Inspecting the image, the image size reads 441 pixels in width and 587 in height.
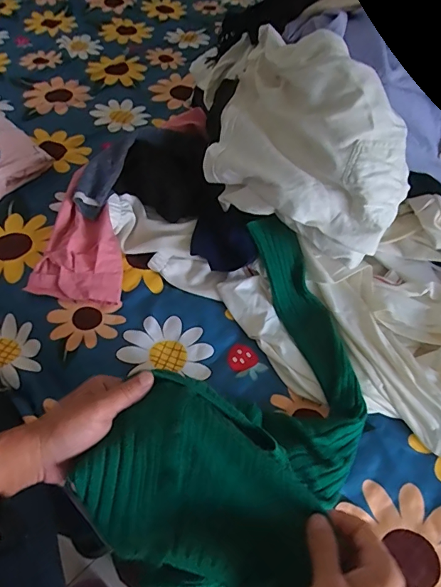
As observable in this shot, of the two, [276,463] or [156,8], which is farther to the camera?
[156,8]

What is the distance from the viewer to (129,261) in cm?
71.9

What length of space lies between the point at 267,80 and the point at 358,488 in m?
0.595

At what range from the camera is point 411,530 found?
50.1 centimetres

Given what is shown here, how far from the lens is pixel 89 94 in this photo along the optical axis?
1026 mm

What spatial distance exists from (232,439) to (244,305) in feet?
0.901

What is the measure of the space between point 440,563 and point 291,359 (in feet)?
0.931

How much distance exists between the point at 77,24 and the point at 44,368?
110.3 cm

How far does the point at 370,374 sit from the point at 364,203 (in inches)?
9.13

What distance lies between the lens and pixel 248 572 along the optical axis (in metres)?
0.408

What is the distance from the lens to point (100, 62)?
1125 mm

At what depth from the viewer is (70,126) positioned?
946 millimetres

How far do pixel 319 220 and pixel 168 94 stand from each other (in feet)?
2.118

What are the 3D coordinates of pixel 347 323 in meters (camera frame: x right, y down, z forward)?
(0.186, 0.044, 0.628)

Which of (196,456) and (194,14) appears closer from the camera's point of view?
(196,456)

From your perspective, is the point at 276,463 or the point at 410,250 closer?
the point at 276,463

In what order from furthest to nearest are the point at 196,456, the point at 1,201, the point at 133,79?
the point at 133,79
the point at 1,201
the point at 196,456

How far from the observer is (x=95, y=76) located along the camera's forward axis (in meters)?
1.076

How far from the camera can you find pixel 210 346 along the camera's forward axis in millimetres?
629

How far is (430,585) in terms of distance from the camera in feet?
1.535

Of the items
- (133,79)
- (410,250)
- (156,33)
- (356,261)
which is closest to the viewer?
(356,261)

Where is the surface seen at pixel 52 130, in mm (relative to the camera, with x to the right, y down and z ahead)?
(-370, -359, 941)

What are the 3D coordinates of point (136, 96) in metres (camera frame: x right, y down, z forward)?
(-0.203, -0.479, 1.038)
